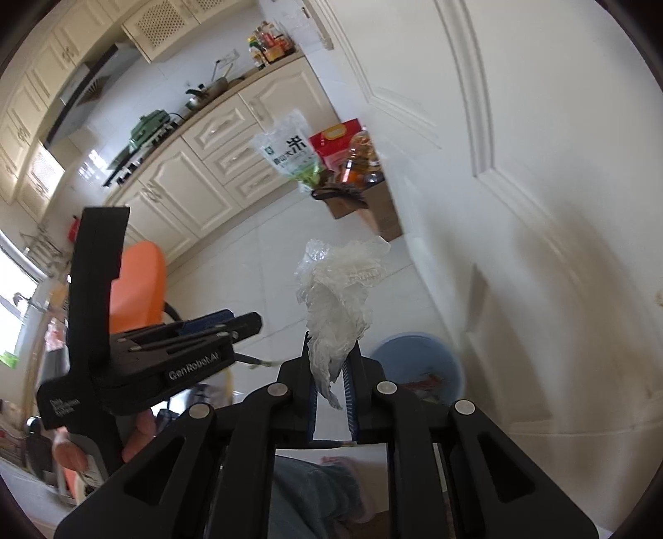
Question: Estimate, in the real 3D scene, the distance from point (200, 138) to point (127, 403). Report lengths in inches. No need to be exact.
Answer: 64in

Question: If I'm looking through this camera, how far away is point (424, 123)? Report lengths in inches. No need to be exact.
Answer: 11in

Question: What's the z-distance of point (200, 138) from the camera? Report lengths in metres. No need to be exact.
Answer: 1.26m

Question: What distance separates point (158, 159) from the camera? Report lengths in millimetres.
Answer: 1253mm

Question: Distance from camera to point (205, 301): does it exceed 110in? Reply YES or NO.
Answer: NO

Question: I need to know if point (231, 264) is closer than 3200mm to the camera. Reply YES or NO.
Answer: YES

